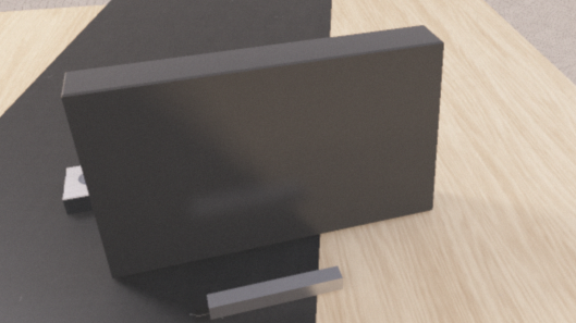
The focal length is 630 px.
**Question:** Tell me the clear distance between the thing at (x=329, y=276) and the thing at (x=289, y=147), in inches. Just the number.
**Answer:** 1.2

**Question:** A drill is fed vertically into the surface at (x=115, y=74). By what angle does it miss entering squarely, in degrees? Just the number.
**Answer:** 0

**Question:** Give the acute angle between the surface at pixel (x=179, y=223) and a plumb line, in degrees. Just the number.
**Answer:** 0

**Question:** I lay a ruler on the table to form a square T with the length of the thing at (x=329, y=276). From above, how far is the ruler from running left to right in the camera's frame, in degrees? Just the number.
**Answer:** 80

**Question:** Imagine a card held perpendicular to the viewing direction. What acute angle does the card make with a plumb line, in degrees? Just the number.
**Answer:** 33

